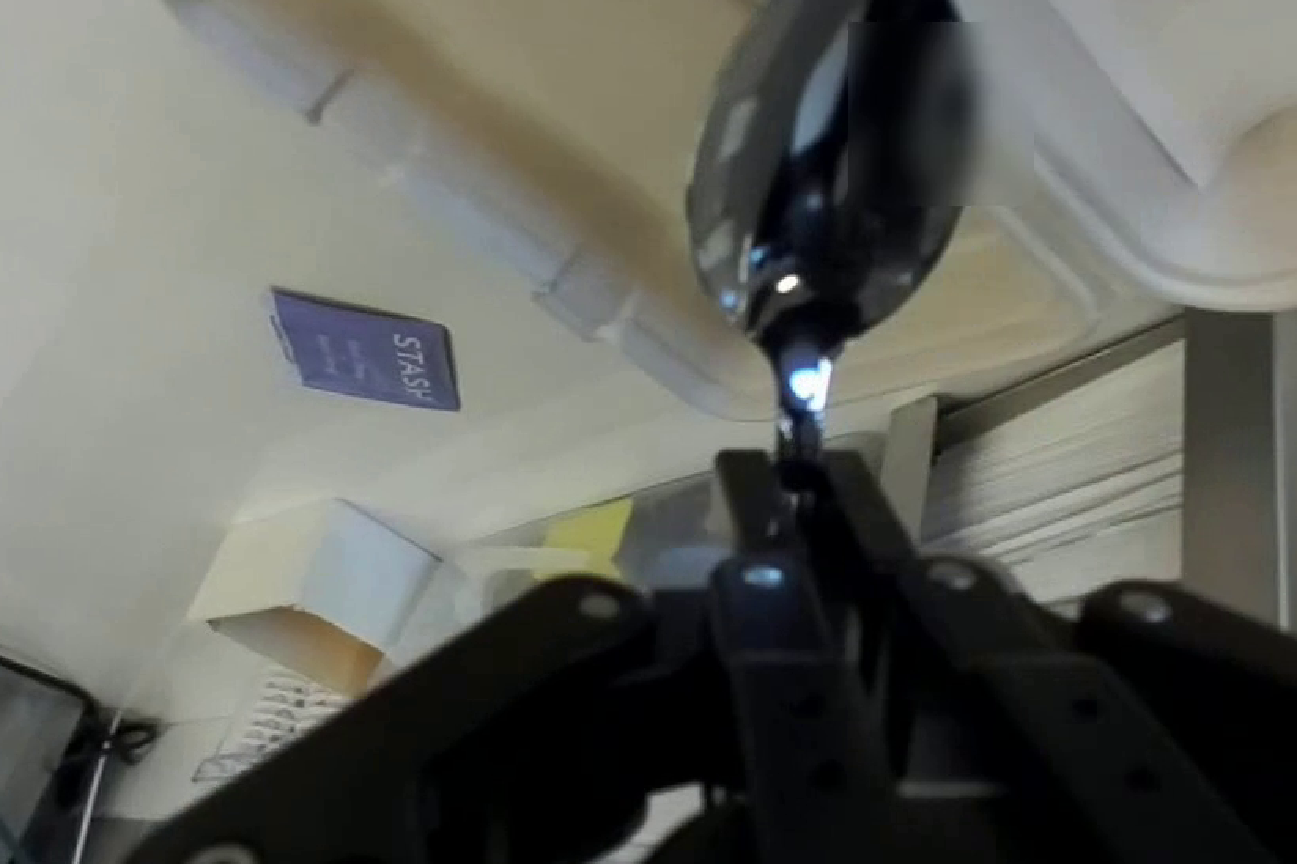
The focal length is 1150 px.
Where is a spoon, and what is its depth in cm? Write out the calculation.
Position in the image: (781, 158)
Edges: (693, 165), (946, 242)
Size in the image = sqrt((946 - 693)^2 + (242 - 165)^2) = 264 px
Actual size: about 3.8 cm
Distance from the camera = focal length * actual size / size in the image = 1150 * 3.8 / 264 = 16.6 cm
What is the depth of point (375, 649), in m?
0.64
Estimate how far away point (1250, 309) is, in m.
0.26
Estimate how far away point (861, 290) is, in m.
0.16
